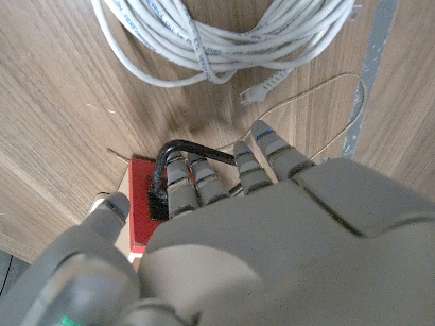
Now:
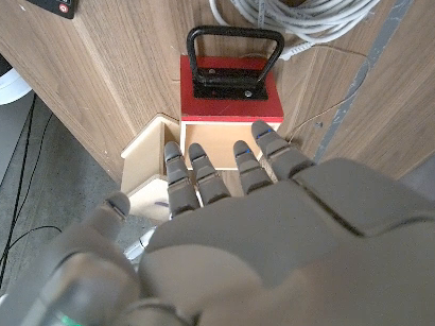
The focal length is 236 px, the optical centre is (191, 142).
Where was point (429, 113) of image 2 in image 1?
out of view
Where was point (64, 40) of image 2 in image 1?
out of view
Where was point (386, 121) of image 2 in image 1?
[411, 137]
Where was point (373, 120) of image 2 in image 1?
[395, 139]
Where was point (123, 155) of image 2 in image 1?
hidden
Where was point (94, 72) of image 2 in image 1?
out of view
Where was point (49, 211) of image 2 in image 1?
out of view
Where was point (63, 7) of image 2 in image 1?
out of view
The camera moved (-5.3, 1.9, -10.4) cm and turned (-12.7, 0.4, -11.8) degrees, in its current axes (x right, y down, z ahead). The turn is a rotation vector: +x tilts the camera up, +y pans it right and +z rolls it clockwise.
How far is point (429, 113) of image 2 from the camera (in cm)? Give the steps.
Match in image 1: out of view, so can't triangulate
Estimated depth ≈ 41.0 cm
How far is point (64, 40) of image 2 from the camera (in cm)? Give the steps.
Match in image 1: out of view, so can't triangulate
Estimated depth ≈ 28.3 cm
